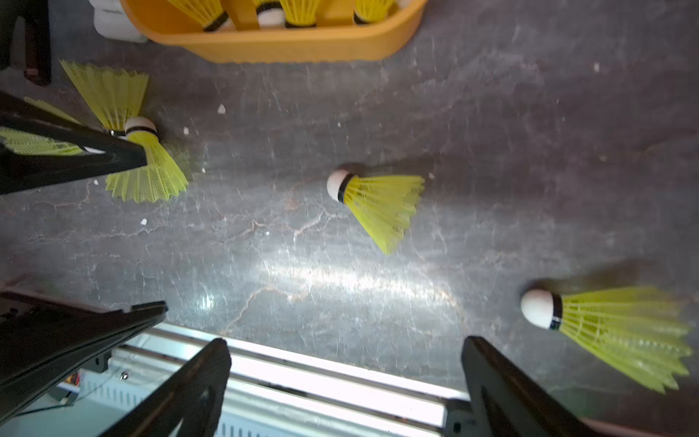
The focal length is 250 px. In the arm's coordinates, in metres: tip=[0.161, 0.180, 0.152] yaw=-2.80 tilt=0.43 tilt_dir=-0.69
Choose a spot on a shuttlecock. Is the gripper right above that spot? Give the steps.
Shuttlecock: at (622, 322)
Where the gripper would land: (380, 255)
Gap right in the image ≈ 0.166 m
Gap up in the image ≈ -0.023 m
Image right, in the arm's axes = (cos(yaw), sin(yaw)) = (cos(-2.80), sin(-2.80)) = (-0.942, -0.335)
Image up, in the arm's axes = (-sin(yaw), cos(yaw)) = (0.335, -0.942)
Move = gap right * image right + gap up * image up = 0.166 * (-0.942, -0.335) + (-0.023) * (0.335, -0.942) = (-0.164, -0.034) m
Target = tip + move = (0.161, 0.180) + (-0.164, -0.034) = (-0.003, 0.146) m
Distance to move = sqrt((-0.164)^2 + (-0.034)^2) = 0.167 m
Lined up (within 0.02 m)? 0.167 >= 0.02, so no
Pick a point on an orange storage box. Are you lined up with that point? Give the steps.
Orange storage box: at (336, 41)
Where the gripper would land: (380, 255)
Gap right in the image ≈ -0.030 m
Gap up in the image ≈ 0.155 m
Image right, in the arm's axes = (cos(yaw), sin(yaw)) = (cos(-2.80), sin(-2.80)) = (-0.942, -0.335)
Image up, in the arm's axes = (-sin(yaw), cos(yaw)) = (0.335, -0.942)
Move = gap right * image right + gap up * image up = -0.030 * (-0.942, -0.335) + 0.155 * (0.335, -0.942) = (0.080, -0.136) m
Target = tip + move = (0.161, 0.180) + (0.080, -0.136) = (0.241, 0.044) m
Distance to move = sqrt(0.080^2 + (-0.136)^2) = 0.158 m
Lined up (within 0.02 m)? 0.158 >= 0.02, so no
